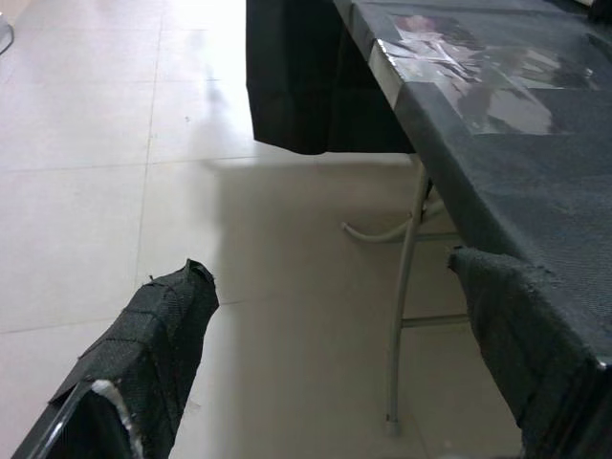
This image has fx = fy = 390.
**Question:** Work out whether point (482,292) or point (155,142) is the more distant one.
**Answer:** point (155,142)

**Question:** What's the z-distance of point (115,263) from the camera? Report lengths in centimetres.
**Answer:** approx. 90.8 centimeters

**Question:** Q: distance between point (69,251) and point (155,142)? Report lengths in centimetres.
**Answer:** approx. 45.3 centimeters

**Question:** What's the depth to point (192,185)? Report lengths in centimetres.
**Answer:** approx. 111.0 centimeters

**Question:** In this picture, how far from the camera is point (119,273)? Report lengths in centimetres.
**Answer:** approx. 89.2 centimeters

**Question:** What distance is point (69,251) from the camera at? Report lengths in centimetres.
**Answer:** approx. 91.5 centimeters

